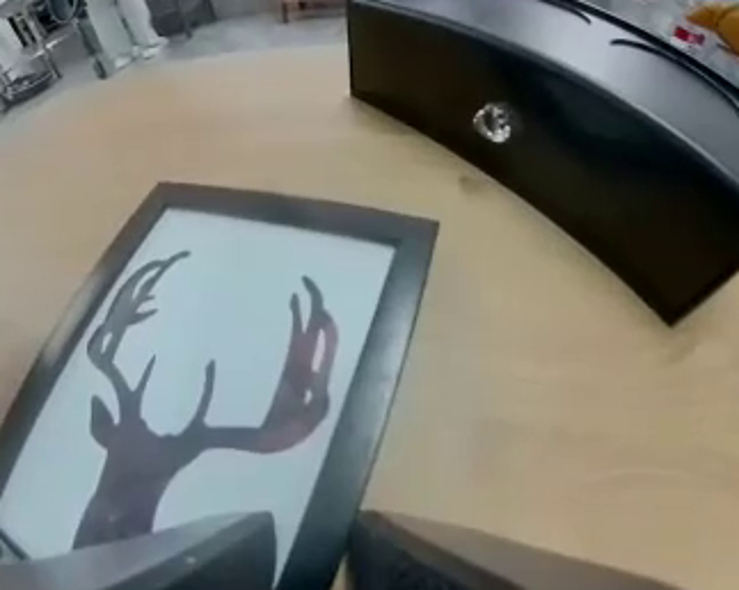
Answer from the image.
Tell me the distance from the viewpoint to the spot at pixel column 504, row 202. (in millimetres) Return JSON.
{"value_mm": 177}
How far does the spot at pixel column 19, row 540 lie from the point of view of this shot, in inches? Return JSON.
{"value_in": 3.0}
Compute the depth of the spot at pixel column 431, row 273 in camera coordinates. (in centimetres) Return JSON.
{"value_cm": 15.1}
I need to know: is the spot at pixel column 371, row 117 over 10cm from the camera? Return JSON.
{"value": true}
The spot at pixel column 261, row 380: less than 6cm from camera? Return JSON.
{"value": false}
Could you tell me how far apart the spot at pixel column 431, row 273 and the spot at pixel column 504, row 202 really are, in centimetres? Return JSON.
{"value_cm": 6.3}
